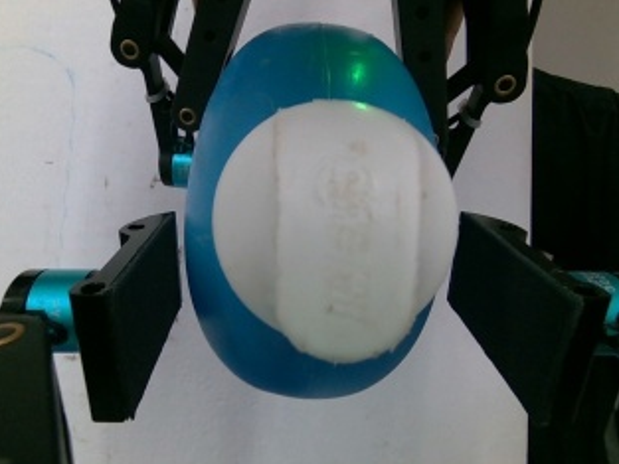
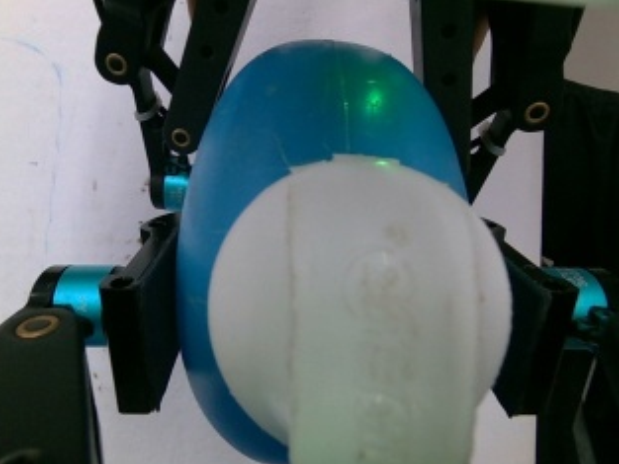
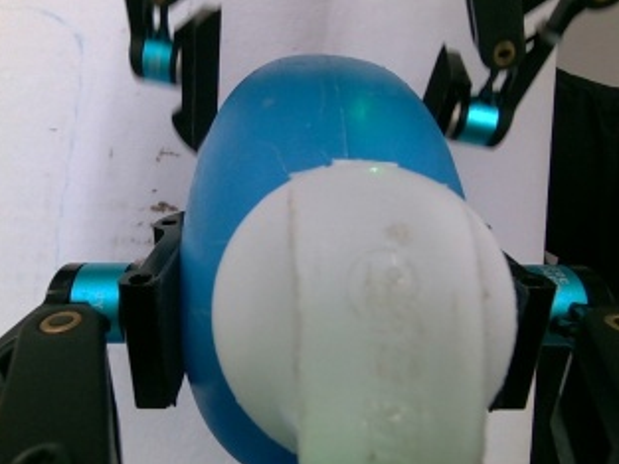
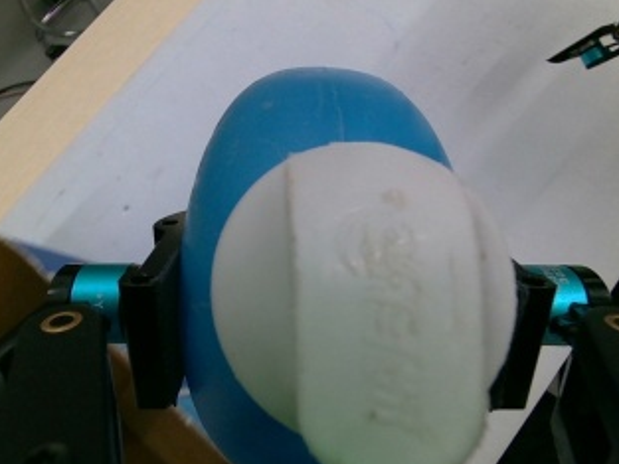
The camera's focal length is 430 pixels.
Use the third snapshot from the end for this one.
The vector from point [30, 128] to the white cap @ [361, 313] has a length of 273 mm.
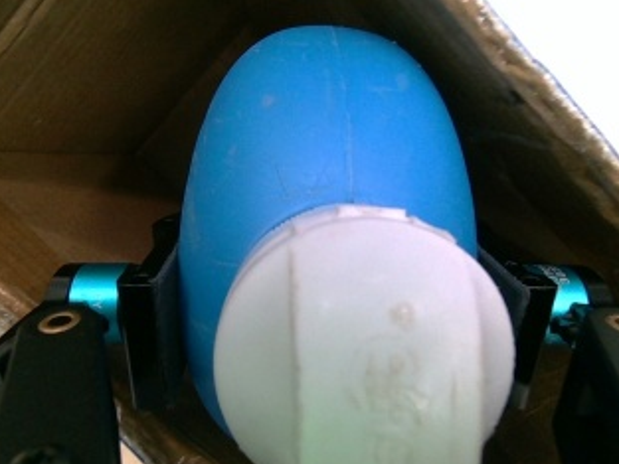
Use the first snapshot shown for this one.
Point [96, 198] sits 265 mm from the camera.
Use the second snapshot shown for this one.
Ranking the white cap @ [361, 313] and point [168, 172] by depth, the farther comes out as point [168, 172].
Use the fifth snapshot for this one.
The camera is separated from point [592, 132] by 70 mm.
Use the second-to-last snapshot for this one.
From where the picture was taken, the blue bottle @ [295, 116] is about 79 mm away.
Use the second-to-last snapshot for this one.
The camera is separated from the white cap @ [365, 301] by 55 mm.
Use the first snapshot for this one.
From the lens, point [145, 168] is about 268 mm away.
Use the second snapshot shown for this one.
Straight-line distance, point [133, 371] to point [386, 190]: 56 mm.
